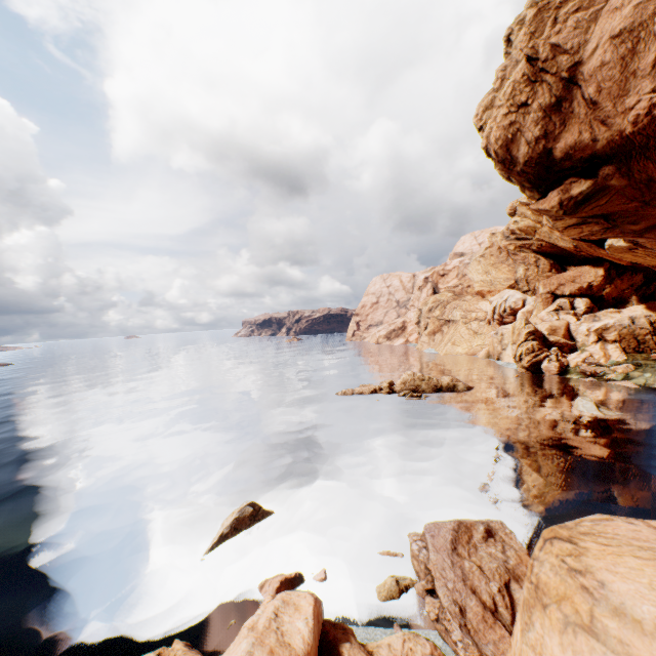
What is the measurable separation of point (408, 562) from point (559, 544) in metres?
12.5

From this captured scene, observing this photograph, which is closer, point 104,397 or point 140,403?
point 140,403

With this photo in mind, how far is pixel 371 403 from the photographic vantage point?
38.6 metres

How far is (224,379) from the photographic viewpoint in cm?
6031

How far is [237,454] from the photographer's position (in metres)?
26.1

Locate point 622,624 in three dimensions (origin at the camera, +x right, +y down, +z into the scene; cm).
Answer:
(255, 257, 284)

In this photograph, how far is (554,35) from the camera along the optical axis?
22547 millimetres

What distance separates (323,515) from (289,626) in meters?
13.7

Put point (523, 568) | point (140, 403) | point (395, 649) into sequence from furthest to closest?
point (140, 403) > point (523, 568) > point (395, 649)

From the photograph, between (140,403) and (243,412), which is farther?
(140,403)

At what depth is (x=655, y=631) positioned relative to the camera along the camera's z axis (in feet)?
8.78

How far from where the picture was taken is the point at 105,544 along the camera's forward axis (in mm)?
16109

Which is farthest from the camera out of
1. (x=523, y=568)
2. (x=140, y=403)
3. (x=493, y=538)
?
(x=140, y=403)

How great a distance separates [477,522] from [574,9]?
31.8 meters

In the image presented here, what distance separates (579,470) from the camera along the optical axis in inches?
803

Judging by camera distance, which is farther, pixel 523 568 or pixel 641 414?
pixel 641 414

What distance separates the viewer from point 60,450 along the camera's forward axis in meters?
29.4

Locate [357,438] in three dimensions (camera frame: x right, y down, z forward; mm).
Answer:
(2494, 9406, 28000)

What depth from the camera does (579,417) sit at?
29.7 m

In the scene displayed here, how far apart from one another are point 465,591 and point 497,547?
2529 mm

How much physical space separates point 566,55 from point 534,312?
42981mm

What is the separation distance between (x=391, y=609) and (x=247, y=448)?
1786 centimetres

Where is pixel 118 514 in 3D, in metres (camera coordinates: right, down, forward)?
(-11.98, 10.63, 18.75)
